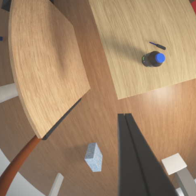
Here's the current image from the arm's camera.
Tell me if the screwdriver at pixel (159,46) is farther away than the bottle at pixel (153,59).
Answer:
yes
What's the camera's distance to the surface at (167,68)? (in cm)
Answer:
36.5cm
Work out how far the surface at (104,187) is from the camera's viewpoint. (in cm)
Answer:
184.2cm
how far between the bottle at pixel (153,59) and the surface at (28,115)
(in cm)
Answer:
45.2cm
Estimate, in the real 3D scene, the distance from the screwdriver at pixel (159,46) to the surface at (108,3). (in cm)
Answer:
29.8cm
